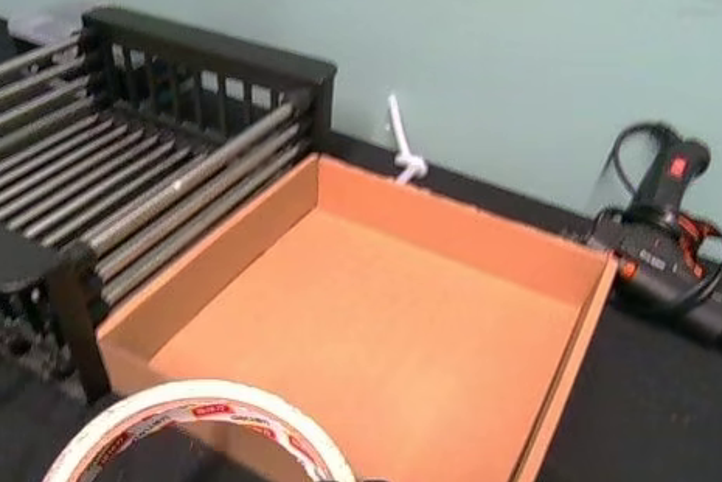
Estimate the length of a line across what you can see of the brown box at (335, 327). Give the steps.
Physical size ≈ 20.1 cm
Edge pixels: (177, 261), (558, 421)
Size in pixels = √((558 − 177)² + (421 − 261)²) = 413 px
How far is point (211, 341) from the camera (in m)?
0.334
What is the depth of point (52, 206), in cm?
40.4
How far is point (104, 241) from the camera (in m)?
0.273
